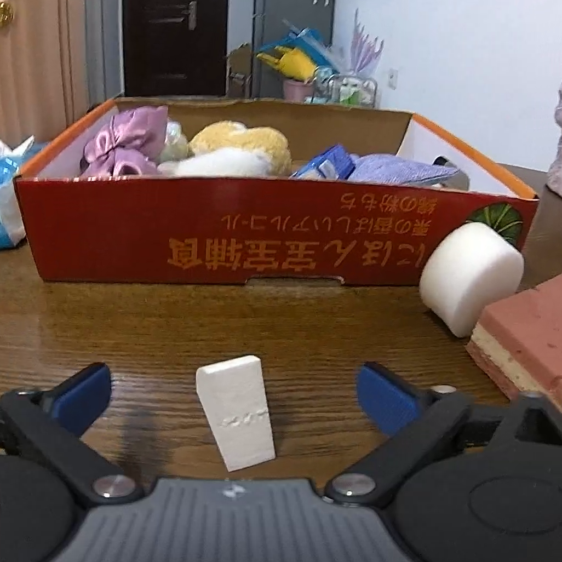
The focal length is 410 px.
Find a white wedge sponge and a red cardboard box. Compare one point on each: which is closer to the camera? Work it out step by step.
White wedge sponge: pixel (238, 410), depth ≈ 14.4 cm
Red cardboard box: pixel (271, 240), depth ≈ 22.5 cm
Depths: 14.4 < 22.5
Closer to the camera: white wedge sponge
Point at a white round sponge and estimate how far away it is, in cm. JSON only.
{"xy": [471, 262], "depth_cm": 19.1}
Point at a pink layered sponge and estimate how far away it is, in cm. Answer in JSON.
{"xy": [550, 342], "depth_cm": 15.8}
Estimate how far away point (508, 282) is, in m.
0.191
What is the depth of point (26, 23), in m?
0.304
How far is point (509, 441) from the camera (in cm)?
6.3
